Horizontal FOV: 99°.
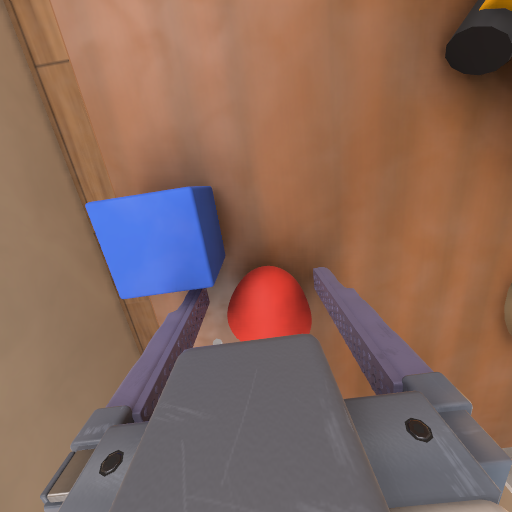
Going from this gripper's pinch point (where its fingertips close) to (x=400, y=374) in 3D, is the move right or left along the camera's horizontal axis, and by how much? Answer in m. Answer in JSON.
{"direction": "right", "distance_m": 0.043}

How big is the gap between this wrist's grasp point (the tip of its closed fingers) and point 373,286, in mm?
97

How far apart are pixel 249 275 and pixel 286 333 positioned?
44 millimetres

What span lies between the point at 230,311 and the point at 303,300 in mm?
50

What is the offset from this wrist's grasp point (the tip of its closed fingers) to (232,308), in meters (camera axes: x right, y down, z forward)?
(-0.019, 0.013, -0.020)

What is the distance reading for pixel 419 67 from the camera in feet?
0.449

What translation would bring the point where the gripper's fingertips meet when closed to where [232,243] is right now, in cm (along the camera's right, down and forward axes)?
(-2.2, -3.2, 0.4)

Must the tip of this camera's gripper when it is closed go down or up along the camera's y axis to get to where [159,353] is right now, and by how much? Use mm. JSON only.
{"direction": "down", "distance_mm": 20}

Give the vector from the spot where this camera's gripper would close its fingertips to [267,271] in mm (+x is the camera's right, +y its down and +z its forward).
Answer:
(5, -12, -21)

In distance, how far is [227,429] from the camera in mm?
31

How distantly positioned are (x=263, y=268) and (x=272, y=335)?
0.145 ft

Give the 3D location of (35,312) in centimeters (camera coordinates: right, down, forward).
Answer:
(-71.2, 18.2, 70.7)

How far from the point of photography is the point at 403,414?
0.049m

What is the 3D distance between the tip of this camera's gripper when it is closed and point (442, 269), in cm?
15.1

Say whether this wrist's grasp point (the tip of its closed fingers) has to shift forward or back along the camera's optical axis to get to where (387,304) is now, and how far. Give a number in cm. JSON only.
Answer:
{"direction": "forward", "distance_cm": 2.2}

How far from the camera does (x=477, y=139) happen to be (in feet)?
0.492

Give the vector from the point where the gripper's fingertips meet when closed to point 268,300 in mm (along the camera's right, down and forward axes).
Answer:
(4, 4, -34)

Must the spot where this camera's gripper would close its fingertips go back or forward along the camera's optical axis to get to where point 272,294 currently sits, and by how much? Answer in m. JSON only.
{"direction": "back", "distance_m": 0.033}

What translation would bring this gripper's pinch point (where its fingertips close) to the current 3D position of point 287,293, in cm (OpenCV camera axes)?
(1.7, 0.1, -2.9)

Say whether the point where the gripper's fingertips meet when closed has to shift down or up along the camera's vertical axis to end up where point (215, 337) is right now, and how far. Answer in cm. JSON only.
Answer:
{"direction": "down", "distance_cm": 5.1}
